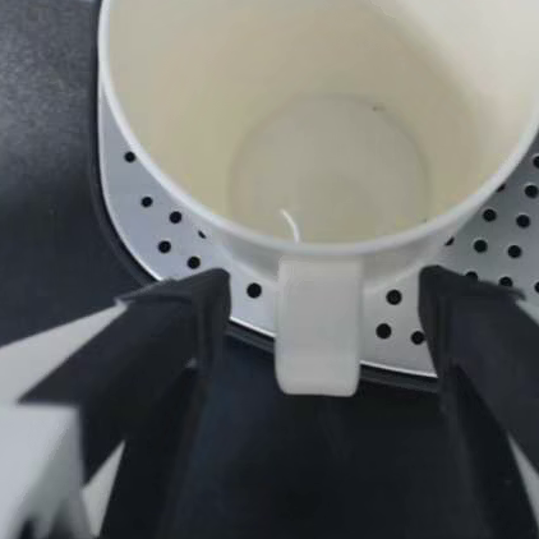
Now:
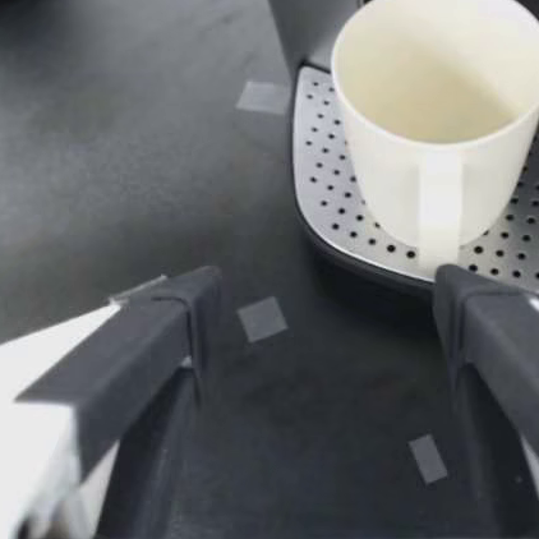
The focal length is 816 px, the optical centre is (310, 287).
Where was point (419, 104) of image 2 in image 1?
[303, 43]
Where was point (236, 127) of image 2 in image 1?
[21, 26]
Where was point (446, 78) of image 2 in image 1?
[349, 8]
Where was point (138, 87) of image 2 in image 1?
out of view
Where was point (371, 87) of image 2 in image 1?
[205, 39]
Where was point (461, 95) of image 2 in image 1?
[376, 34]
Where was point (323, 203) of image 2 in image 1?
[146, 201]
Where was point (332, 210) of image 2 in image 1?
[159, 217]
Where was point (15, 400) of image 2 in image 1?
on the gripper
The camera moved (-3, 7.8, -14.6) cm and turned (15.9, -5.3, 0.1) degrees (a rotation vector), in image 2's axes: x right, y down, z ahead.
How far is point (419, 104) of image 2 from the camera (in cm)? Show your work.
Same point in image 1: (303, 43)
Lens distortion: small
Without the rotation = (303, 43) rotated by (-15.9, 5.3, -0.1) degrees = (378, 276)
Disparity in y = 276 - 104 = 172 px
Pixels from centre = 276 - 287 = -11 px
Depth = (focal length * move down - pixels from centre * move ahead) / disparity = (816 * 7.8 - (-11) * (-14.6)) / 172 = (6364.8 - 160.6) / 172 = 6204.2 / 172 = 36.1 cm
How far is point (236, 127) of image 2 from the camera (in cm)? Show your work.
Same point in image 1: (21, 26)
Lens distortion: small
Without the rotation = (21, 26) rotated by (-15.9, 5.3, -0.1) degrees = (115, 265)
Disparity in y = 265 - 127 = 138 px
Pixels from centre = 265 - 287 = -22 px
Depth = (focal length * move down - pixels from centre * move ahead) / disparity = (816 * 7.8 - (-22) * (-14.6)) / 138 = (6364.8 - 321.2) / 138 = 6043.6 / 138 = 43.8 cm
